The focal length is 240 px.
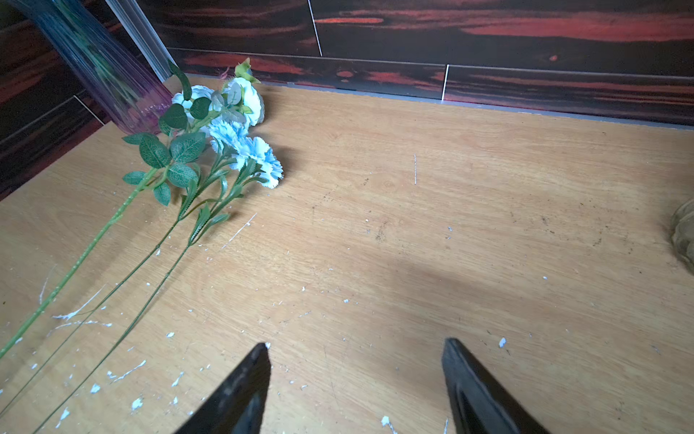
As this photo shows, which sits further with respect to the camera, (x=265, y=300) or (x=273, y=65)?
(x=273, y=65)

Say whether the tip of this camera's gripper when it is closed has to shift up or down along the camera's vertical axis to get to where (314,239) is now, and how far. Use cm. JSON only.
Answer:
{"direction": "up", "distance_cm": 2.4}

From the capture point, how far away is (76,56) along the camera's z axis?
0.357 m

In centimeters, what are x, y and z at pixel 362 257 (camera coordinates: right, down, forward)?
(1.2, 4.3, 26.3)

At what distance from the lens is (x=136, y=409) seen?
21.0 centimetres

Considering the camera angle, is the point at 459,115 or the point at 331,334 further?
the point at 459,115

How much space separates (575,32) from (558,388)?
0.369m

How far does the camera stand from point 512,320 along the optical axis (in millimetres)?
212

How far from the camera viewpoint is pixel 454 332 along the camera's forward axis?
0.212 metres

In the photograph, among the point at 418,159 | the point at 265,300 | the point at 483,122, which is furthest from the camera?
the point at 483,122

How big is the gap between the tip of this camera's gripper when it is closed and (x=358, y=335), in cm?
13.6

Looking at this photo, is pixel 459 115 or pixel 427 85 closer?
pixel 459 115

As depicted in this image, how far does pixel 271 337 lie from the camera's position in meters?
0.228

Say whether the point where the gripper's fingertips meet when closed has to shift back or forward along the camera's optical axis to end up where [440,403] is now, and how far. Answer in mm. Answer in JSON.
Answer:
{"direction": "forward", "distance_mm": 91}

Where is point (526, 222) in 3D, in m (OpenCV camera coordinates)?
(0.189, 0.007, 0.262)

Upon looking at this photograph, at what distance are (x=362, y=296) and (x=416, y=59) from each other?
0.354m

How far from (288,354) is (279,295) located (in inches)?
2.13

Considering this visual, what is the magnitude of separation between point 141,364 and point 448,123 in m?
0.454

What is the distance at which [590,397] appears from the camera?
0.178 metres

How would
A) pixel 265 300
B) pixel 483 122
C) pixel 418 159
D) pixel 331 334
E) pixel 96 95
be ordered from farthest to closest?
pixel 96 95
pixel 483 122
pixel 418 159
pixel 265 300
pixel 331 334

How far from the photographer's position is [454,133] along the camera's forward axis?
352 mm

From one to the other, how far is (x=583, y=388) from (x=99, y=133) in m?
0.788

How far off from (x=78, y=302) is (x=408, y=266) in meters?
0.374

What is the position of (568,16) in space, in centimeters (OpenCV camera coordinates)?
(25.9, -22.1, 28.9)

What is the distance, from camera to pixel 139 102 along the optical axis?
419 mm

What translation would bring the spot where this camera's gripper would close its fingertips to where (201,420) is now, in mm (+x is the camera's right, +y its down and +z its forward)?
(-41, 1, -30)

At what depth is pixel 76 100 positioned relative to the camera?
51.1 centimetres
